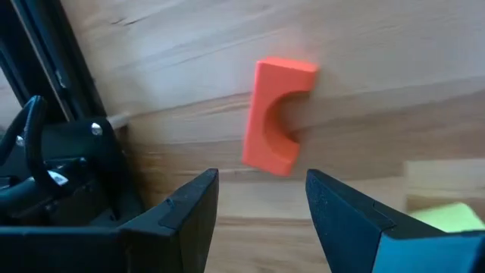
How big a vertical shift, in the end effector's frame, aims the gripper at the red-orange arch block at pixel (274, 114)? (Unit: centimetres) Positive means up.
=> 1.7
How far away along the pointing direction is the red-orange arch block at pixel (274, 114) from the gripper fingertips? (Unit: centimetres)
=> 5.3
side-to-side offset of the red-orange arch block at pixel (274, 114) from fingertips
(Unit: centimetres) Use signs: + is right.
=> 0.9
